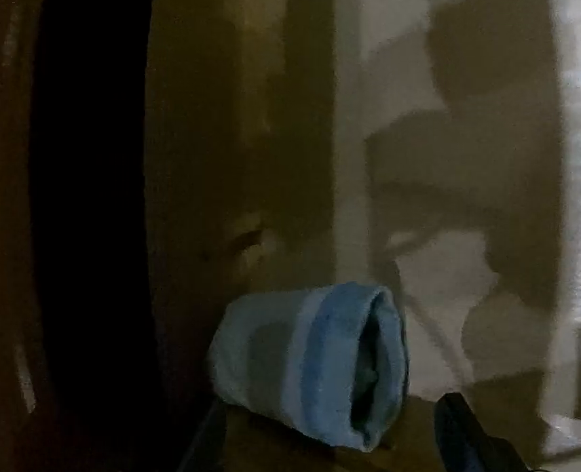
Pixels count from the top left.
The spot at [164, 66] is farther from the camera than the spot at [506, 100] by 7.4 cm.
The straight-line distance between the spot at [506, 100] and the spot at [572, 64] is 2.7 cm.
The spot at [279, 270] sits 22.0 cm from the camera.
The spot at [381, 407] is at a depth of 14.4 cm.
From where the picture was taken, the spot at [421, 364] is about 15.1 cm away.
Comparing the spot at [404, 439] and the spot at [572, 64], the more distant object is the spot at [404, 439].
